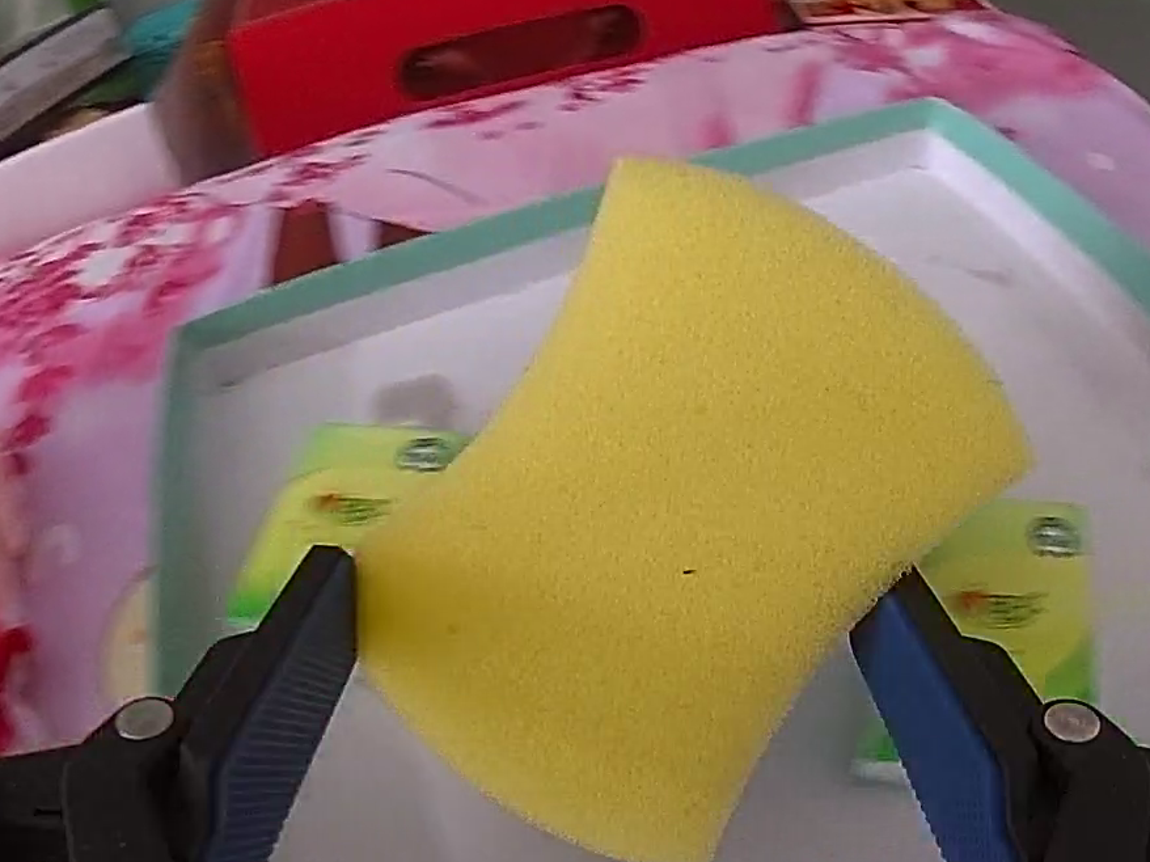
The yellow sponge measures 5.5 cm across.
